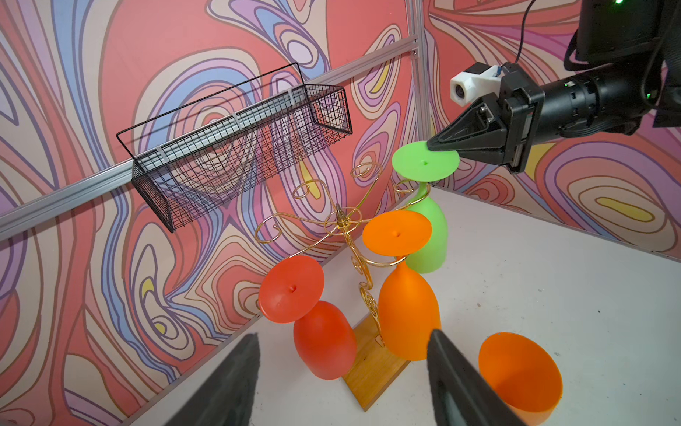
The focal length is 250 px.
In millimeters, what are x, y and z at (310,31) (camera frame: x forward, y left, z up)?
(582, 73, 408)

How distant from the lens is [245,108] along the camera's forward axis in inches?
19.76

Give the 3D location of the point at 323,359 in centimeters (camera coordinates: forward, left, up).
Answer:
(31.6, 2.2, -17.4)

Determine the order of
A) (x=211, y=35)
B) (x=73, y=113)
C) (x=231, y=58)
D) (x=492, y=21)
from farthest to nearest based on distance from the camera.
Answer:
1. (x=492, y=21)
2. (x=231, y=58)
3. (x=211, y=35)
4. (x=73, y=113)

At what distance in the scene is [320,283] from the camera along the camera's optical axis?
0.267 m

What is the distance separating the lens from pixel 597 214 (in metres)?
0.618

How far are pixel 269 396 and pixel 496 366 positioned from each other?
1.414 feet

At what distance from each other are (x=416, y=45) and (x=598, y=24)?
0.597 meters

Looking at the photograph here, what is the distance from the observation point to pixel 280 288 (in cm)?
27.5

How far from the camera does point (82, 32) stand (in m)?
0.375

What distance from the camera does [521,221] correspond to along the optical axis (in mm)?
688

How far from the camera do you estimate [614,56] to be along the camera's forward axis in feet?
0.764

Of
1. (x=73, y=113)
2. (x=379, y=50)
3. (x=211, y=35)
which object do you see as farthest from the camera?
(x=379, y=50)

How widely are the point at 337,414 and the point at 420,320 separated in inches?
11.26

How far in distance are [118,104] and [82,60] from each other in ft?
0.222

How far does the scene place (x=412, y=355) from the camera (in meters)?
0.338

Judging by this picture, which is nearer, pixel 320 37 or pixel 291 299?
pixel 291 299

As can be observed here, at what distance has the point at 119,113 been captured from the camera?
1.400ft

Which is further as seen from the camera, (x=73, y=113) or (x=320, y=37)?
(x=320, y=37)

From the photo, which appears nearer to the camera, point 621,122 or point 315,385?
point 621,122

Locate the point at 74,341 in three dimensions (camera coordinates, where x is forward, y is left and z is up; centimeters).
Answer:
(47.8, 52.2, -23.5)

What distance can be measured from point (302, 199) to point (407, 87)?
0.487 meters

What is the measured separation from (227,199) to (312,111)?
29.6 cm
